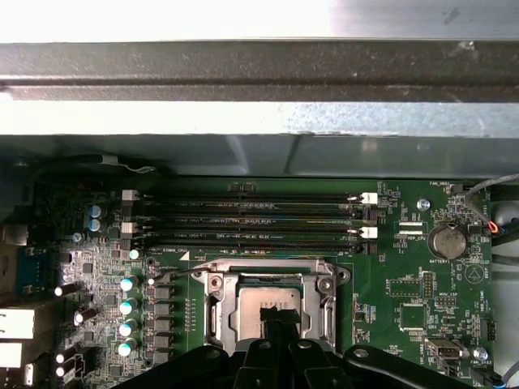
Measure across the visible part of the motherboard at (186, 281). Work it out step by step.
Actual size ≈ 30.4 cm
Endpoints: (16, 284), (490, 278)
Size in the image = √((490 - 16)² + (284 - 278)²) = 474 px
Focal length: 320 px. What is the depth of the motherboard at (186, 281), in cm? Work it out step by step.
Distance = focal length · actual size / size in the image = 320 · 30.4 / 474 = 20.5 cm
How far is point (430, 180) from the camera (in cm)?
20.6
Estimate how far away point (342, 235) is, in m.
0.206
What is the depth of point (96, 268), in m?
0.213
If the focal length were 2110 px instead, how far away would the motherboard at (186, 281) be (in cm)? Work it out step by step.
Distance = focal length · actual size / size in the image = 2110 · 30.4 / 474 = 135.3 cm
